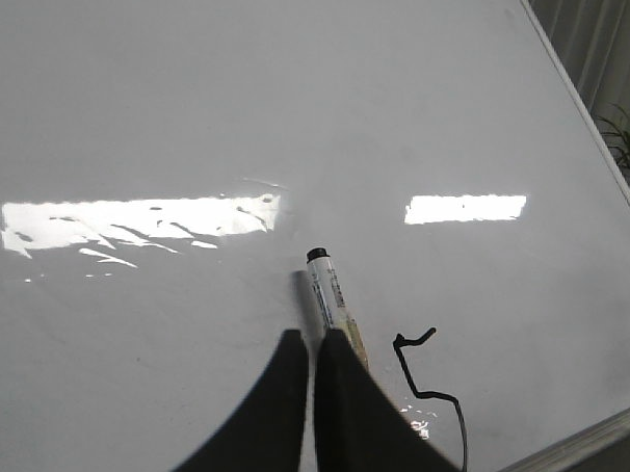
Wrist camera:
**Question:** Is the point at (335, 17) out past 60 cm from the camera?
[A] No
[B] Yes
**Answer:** [A]

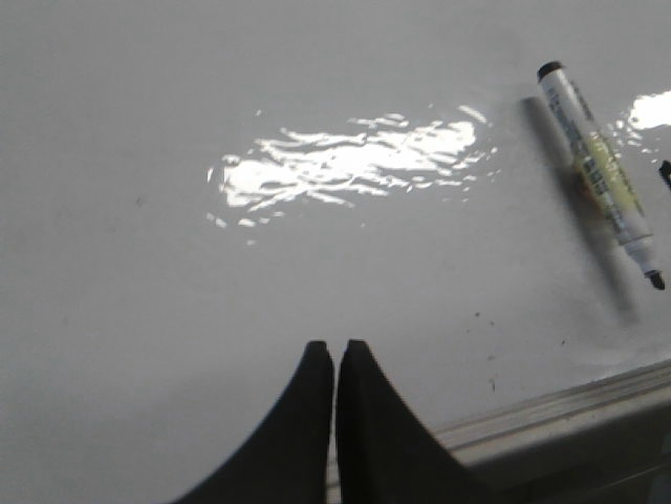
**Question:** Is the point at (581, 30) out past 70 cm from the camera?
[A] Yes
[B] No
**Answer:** [B]

